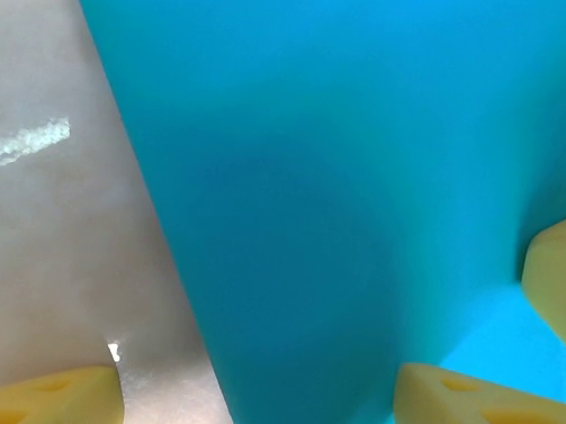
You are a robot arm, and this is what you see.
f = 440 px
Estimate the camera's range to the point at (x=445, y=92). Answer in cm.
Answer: about 8.7 centimetres
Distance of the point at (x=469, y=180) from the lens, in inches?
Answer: about 3.8 inches
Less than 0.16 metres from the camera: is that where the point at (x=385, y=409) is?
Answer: yes
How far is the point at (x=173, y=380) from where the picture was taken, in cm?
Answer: about 9.3 centimetres
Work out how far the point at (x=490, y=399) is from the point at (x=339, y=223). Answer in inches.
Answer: about 1.5 inches
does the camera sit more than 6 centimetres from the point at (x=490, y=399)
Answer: yes
